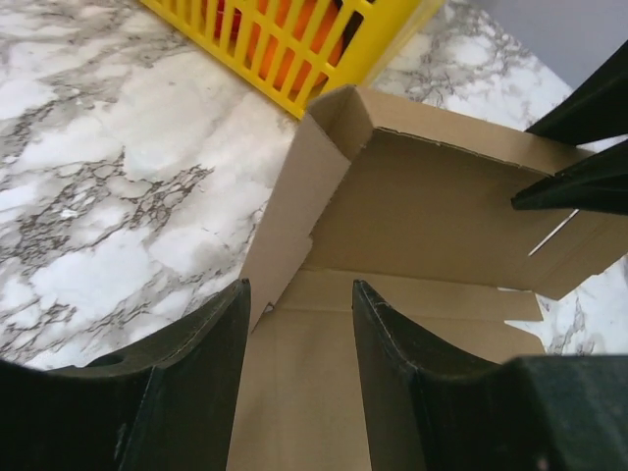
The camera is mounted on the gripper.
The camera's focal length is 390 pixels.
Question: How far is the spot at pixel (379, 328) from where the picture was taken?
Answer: 3.8 in

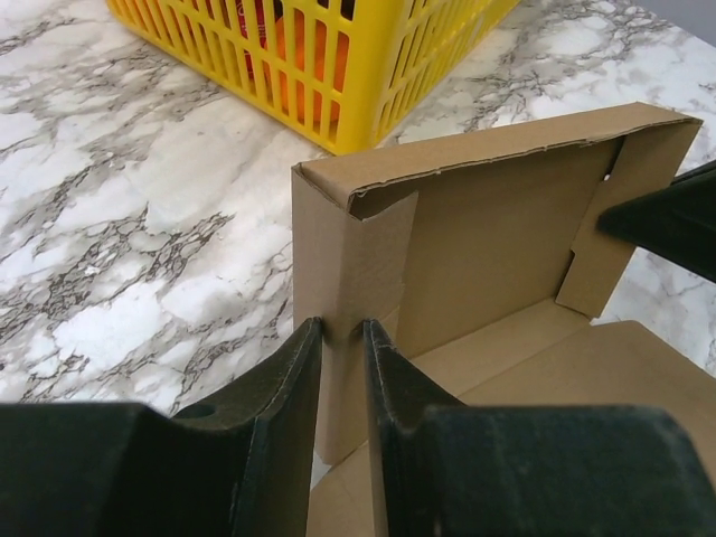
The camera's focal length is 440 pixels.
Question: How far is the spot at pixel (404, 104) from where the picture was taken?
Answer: 12.8 in

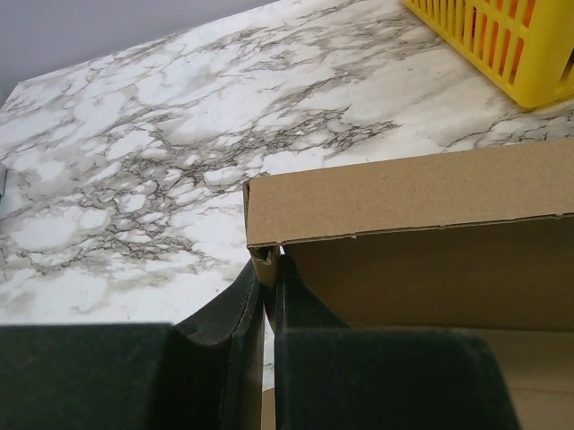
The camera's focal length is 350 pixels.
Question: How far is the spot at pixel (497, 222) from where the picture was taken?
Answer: 3.6 in

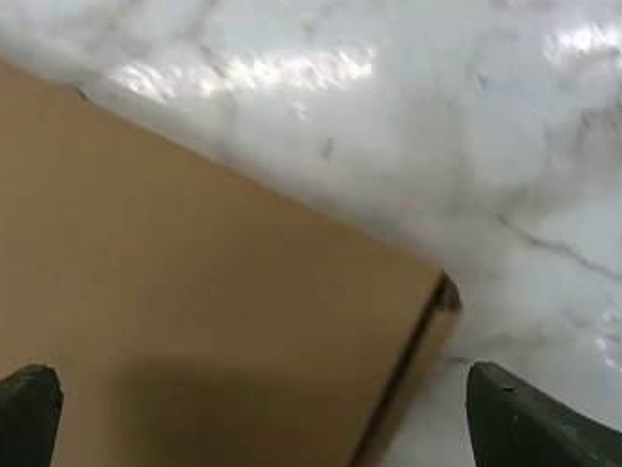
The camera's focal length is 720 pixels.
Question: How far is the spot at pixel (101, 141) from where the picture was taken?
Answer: 7.1 in

